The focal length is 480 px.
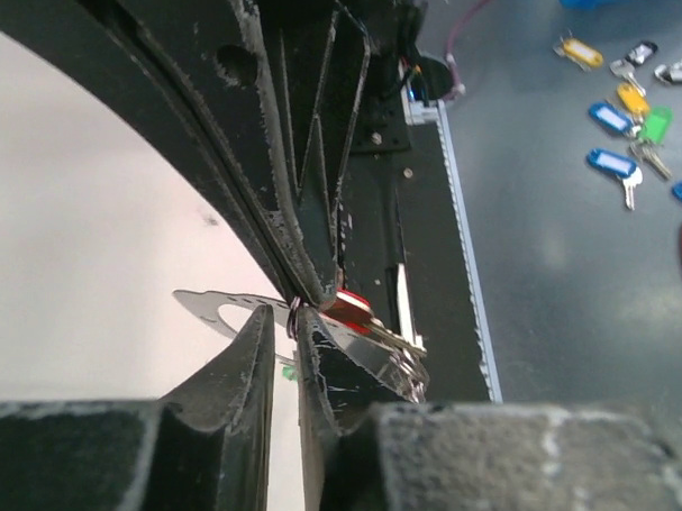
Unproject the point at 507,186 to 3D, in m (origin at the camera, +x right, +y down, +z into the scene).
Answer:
(0.172, -0.072, 0.527)

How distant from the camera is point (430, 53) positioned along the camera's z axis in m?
0.61

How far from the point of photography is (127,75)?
0.09 m

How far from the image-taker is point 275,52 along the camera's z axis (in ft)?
0.39

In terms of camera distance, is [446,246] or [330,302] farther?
[446,246]

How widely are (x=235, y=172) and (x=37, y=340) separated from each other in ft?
1.43

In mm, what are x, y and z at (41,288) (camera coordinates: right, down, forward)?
(-304, 33, 458)

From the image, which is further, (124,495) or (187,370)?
(187,370)

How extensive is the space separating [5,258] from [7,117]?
7.87 inches

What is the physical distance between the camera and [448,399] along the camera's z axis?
0.43m

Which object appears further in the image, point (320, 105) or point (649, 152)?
point (649, 152)

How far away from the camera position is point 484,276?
48.1cm

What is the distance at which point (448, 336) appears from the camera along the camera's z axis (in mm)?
453

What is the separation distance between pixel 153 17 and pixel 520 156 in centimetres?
52.2

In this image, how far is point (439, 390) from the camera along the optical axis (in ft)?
1.42

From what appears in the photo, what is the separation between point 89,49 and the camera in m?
0.08

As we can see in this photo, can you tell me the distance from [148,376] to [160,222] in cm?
16.3
